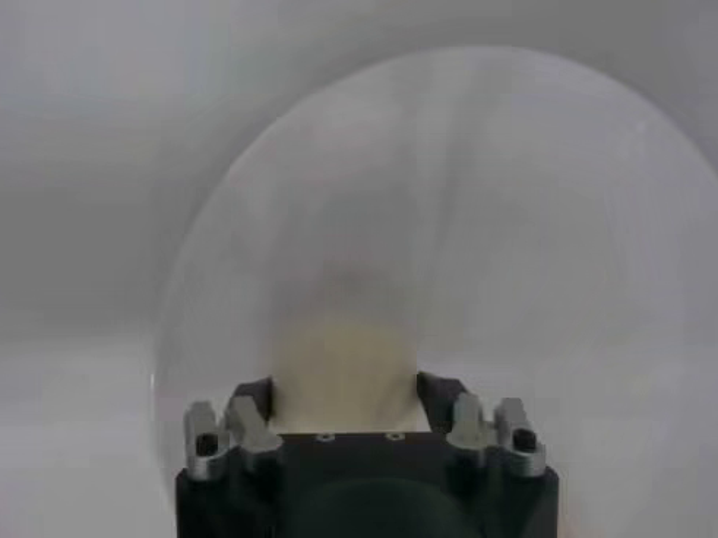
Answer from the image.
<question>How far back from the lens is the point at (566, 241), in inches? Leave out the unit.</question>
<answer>10.1</answer>
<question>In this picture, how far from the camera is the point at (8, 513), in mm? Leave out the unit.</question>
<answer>212</answer>
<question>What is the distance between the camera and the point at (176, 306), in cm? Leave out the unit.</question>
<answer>20.1</answer>
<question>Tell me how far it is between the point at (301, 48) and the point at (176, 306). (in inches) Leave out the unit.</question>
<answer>5.2</answer>
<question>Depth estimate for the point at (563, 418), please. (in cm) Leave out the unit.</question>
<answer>26.5</answer>
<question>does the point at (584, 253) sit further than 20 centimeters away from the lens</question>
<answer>yes</answer>
